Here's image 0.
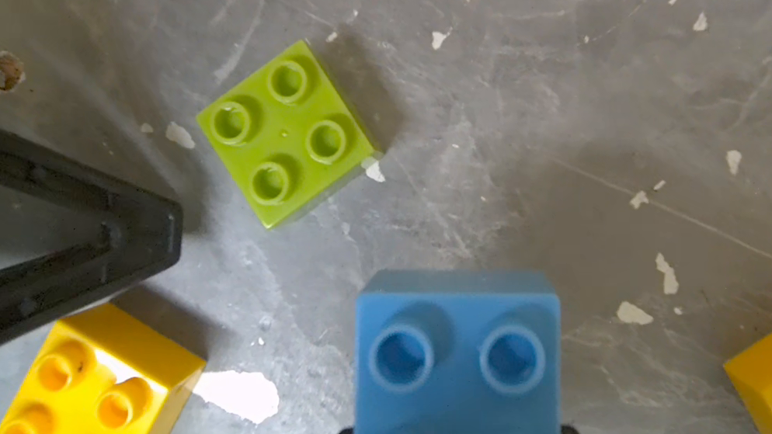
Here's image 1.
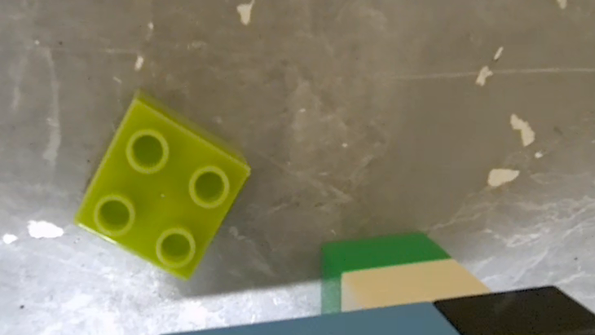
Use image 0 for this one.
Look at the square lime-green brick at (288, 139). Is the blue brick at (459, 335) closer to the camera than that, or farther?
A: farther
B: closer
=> B
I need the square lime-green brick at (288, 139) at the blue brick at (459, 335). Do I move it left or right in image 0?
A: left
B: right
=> B
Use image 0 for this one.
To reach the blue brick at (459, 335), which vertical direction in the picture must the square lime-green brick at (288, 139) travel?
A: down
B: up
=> A
